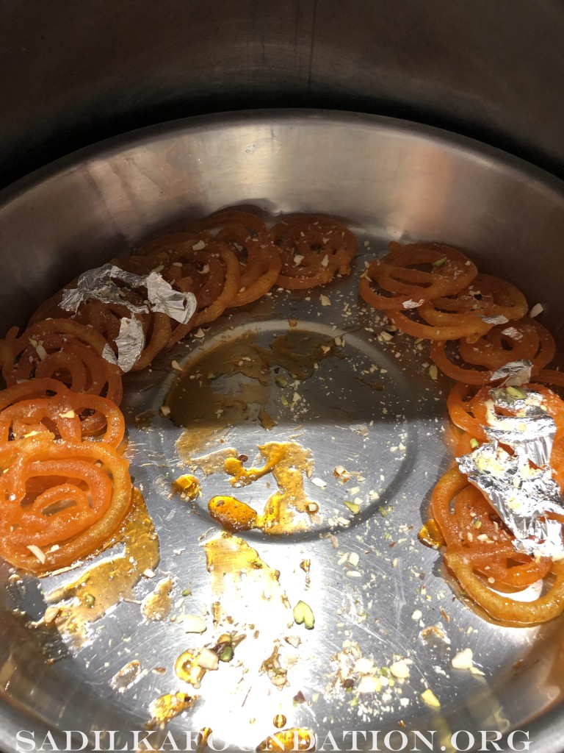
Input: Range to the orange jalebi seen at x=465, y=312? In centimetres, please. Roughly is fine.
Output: 48
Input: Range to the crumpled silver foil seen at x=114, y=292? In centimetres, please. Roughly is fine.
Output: 47
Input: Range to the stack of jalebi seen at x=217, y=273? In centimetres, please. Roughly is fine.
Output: 49
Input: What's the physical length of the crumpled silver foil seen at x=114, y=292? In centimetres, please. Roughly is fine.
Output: 8
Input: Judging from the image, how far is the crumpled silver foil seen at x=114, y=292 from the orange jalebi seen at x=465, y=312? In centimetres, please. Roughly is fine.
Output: 22
